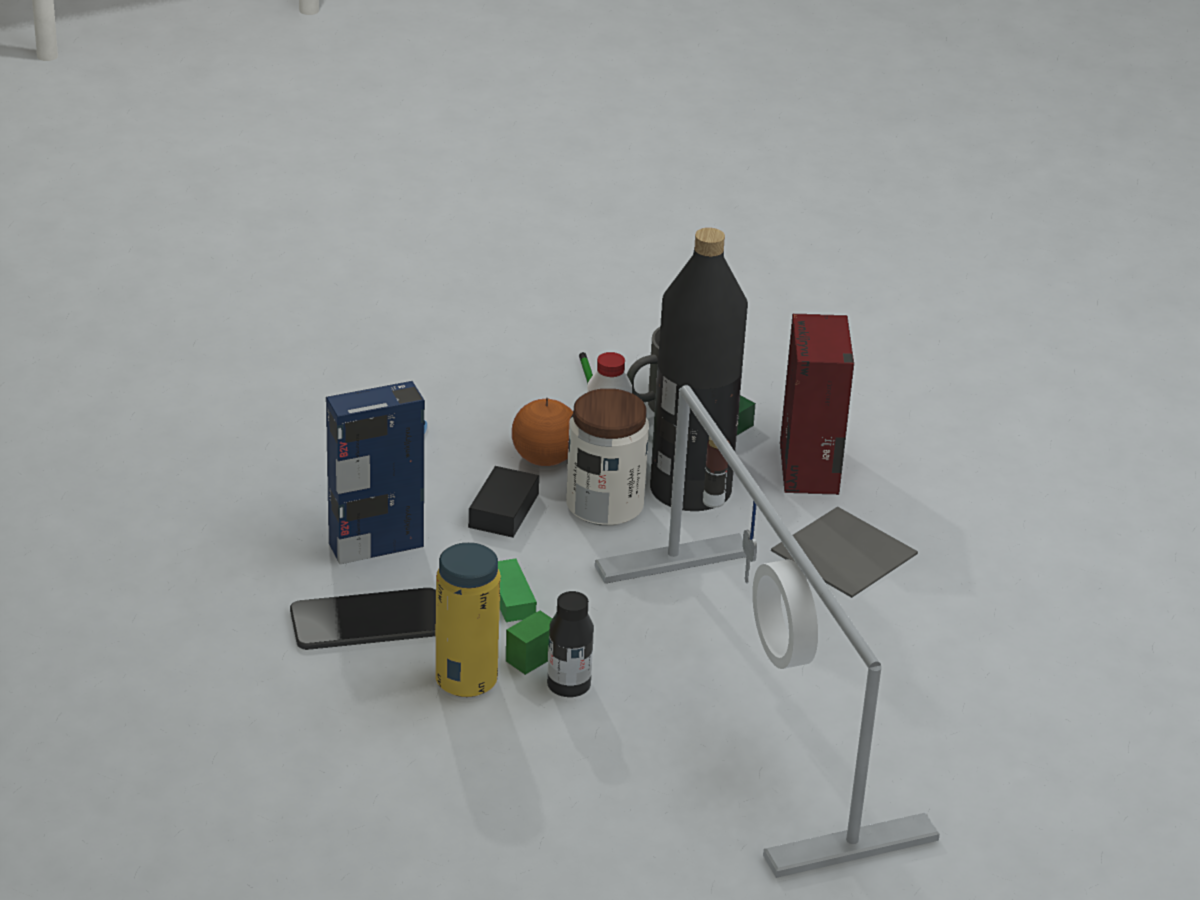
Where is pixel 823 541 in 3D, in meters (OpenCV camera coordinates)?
(0.232, 0.095, 2.762)

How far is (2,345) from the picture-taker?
3.008 meters

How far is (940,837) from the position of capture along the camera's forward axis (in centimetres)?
240.6

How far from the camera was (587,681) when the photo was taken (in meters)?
2.545

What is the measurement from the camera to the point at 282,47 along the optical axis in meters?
3.652

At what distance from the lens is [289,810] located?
94.45 inches

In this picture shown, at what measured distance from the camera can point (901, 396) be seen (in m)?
3.000

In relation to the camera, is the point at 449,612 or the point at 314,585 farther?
the point at 314,585

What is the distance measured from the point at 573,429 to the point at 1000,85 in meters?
1.187

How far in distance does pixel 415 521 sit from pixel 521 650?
222mm

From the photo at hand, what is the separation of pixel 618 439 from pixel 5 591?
0.633m

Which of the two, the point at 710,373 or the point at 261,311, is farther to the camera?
the point at 261,311

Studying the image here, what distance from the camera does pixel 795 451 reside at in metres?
2.805

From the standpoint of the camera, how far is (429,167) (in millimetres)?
3391

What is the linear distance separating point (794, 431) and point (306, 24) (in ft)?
4.100

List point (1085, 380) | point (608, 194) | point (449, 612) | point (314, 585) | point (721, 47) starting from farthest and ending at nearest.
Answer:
point (721, 47), point (608, 194), point (1085, 380), point (314, 585), point (449, 612)

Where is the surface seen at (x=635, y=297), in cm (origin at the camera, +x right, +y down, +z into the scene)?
(4.2, -18.1, 315.1)
